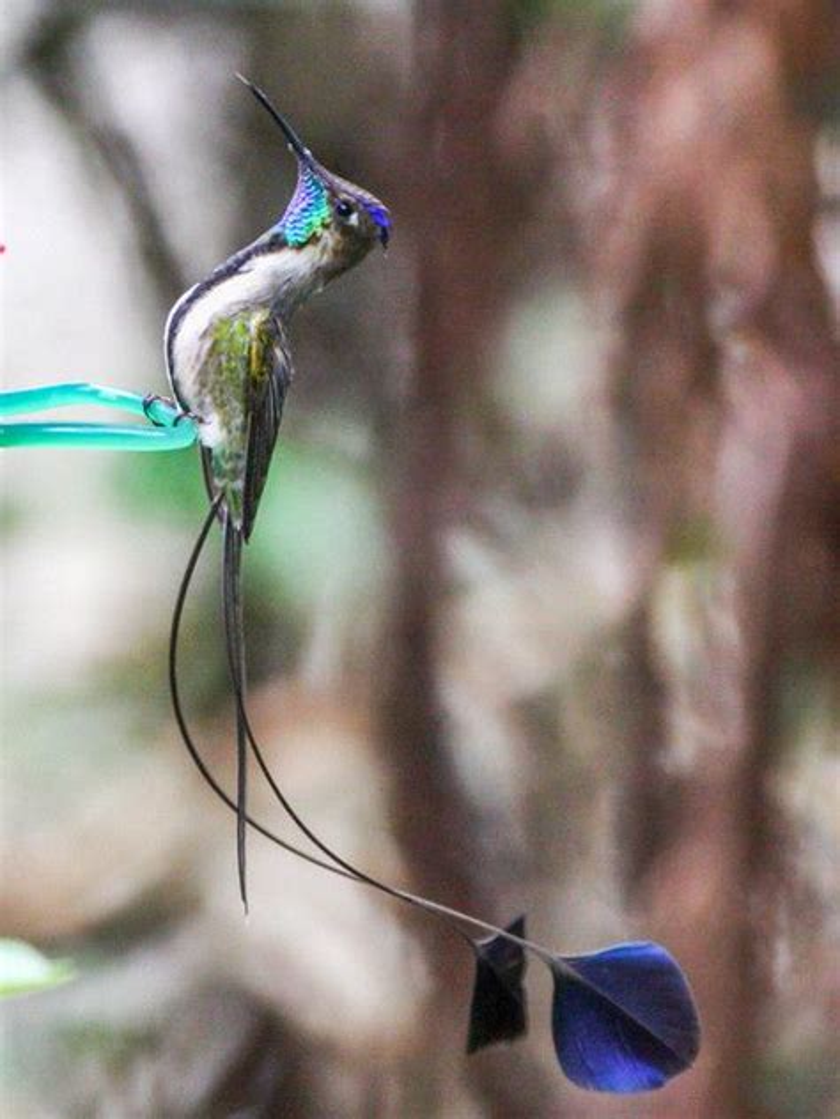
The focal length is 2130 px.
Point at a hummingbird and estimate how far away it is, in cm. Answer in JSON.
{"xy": [236, 450], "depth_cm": 33.1}
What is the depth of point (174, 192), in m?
0.40
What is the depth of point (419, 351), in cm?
41.0
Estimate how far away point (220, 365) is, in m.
0.33
